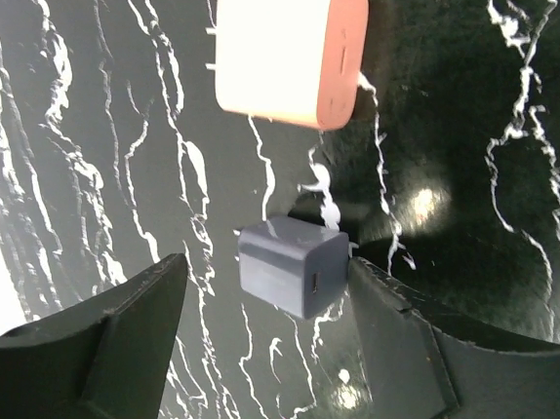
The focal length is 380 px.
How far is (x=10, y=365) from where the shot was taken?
0.046m

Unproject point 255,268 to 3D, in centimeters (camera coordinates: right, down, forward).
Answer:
(-1.0, 2.3, 14.6)

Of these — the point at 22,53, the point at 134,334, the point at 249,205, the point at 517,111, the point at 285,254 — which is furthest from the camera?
the point at 22,53

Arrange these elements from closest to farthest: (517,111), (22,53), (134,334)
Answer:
(134,334)
(517,111)
(22,53)

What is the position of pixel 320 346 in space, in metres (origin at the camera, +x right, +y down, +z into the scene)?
(0.019, 0.064, 0.176)

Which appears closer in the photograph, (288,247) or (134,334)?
(134,334)

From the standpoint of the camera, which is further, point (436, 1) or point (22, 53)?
point (22, 53)

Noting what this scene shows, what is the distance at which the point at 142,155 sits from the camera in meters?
0.213

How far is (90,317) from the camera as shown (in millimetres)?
79

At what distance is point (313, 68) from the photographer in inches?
4.38

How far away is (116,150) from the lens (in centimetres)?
22.6

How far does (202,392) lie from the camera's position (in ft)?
0.810

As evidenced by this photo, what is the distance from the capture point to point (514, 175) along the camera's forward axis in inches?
4.47

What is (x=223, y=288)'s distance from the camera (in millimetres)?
205

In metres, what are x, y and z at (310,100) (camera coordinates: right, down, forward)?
(0.009, -0.033, 0.115)

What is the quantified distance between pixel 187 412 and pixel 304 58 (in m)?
0.255

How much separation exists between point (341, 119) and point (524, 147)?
5.5 centimetres

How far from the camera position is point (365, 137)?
0.137 m

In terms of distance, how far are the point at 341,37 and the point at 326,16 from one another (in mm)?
11

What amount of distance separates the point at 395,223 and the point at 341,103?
0.154ft

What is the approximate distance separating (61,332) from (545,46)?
0.133 m

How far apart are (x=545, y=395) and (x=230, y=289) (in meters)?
0.166

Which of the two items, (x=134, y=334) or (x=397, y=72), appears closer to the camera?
(x=134, y=334)
